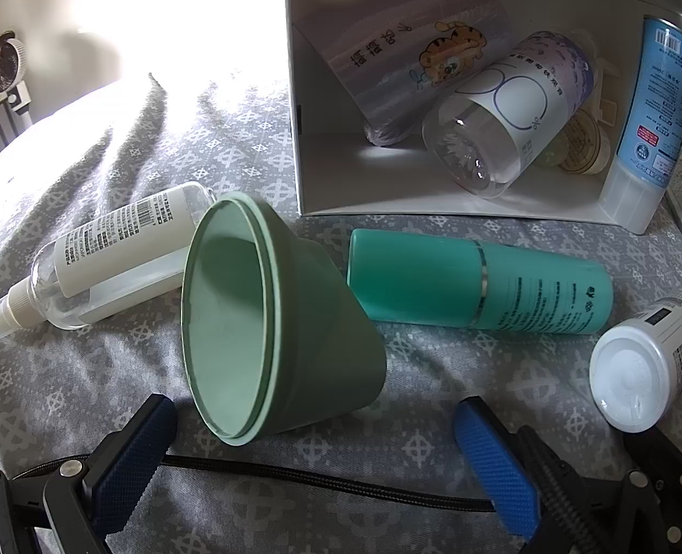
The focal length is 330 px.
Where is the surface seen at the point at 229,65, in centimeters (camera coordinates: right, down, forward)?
(-16.0, -33.2, 42.7)

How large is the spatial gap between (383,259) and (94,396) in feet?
0.475

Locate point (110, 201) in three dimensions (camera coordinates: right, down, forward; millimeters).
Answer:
(-171, -62, 207)

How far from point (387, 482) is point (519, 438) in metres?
0.056

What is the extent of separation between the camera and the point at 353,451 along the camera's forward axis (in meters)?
0.117

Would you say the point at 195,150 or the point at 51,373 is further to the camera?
the point at 195,150

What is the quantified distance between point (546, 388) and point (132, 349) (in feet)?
0.659

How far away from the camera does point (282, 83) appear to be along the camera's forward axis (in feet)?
1.170

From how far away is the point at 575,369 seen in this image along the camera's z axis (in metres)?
0.142

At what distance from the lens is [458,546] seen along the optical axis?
0.095 metres

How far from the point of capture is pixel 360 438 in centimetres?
12.1

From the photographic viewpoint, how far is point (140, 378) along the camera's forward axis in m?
0.128

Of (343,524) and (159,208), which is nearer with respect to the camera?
(343,524)

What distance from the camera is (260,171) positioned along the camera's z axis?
231 mm

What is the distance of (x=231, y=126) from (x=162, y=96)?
0.183 m

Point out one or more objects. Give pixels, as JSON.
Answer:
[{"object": "teal bottle", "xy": [479, 282]}, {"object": "white box", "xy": [310, 121]}, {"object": "green funnel-shaped cup", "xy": [284, 326]}, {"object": "clear spray bottle", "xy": [99, 262]}]

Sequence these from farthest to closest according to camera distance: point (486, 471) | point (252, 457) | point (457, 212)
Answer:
1. point (457, 212)
2. point (252, 457)
3. point (486, 471)

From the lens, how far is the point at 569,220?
8.41 inches
